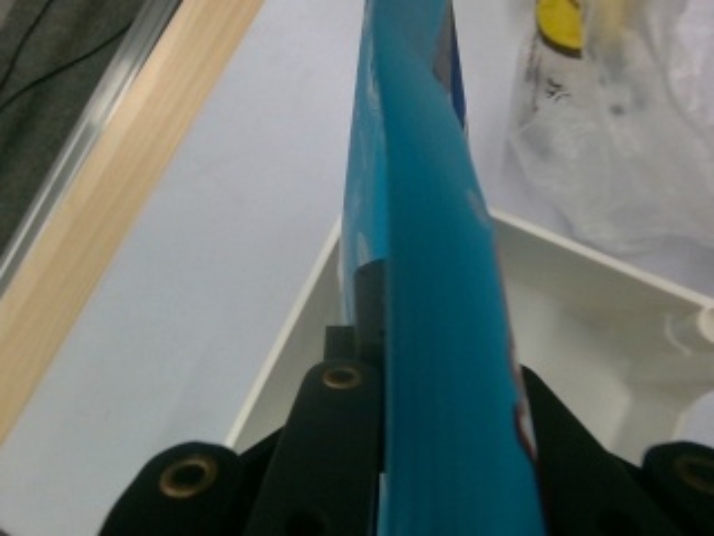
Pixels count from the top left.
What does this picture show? A dark gripper holds a blue packet over a white bin on a white surface, with clear plastic packaging and a wooden strip nearby.
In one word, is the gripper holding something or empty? Holding
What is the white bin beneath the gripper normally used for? Holding or storing items
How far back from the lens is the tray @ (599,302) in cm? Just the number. 27.5
